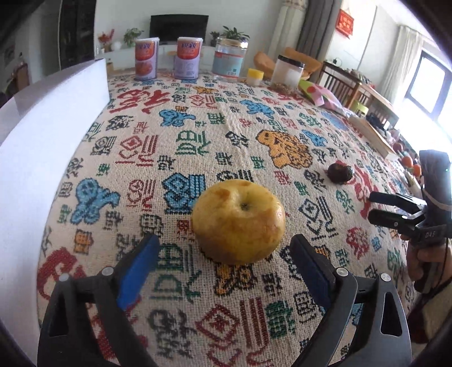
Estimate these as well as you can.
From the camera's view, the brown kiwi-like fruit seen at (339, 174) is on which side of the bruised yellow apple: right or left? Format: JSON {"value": "right"}
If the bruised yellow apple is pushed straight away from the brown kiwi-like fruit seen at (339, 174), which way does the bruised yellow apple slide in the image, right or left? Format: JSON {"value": "left"}
